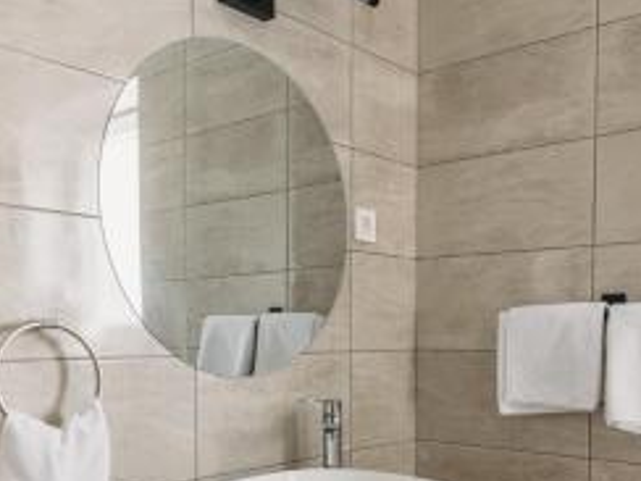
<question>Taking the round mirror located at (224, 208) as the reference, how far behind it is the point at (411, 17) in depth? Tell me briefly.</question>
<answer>Approximately 0.47m.</answer>
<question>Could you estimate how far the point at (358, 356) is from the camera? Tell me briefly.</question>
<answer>2.17m.</answer>
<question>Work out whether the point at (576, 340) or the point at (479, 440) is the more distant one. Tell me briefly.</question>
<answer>The point at (479, 440) is further away.</answer>
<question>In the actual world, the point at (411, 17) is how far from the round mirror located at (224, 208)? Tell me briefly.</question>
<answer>About 0.88m, straight-line.</answer>
